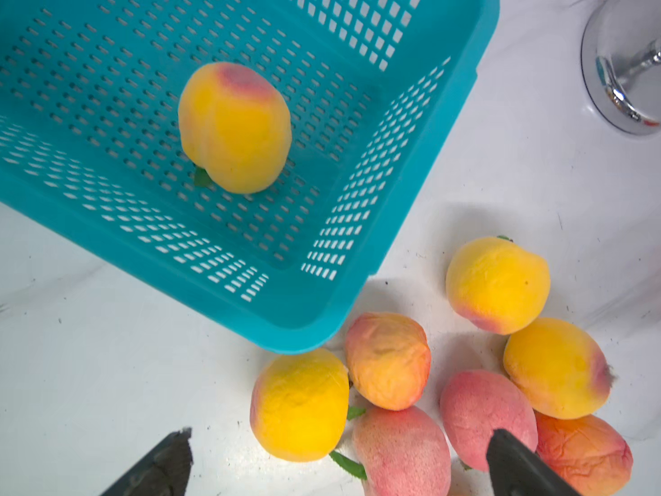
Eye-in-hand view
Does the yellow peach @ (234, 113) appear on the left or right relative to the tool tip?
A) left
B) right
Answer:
A
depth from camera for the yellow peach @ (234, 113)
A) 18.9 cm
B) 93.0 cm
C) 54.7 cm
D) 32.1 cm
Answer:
A
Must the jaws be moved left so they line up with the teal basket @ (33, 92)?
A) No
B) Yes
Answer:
B
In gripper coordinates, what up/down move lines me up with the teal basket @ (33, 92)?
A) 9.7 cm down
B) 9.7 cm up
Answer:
B
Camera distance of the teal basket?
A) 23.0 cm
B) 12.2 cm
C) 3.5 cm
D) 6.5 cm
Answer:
A
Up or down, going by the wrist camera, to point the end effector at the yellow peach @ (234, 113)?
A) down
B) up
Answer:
B
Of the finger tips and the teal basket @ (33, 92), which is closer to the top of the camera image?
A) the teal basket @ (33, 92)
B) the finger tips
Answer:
A
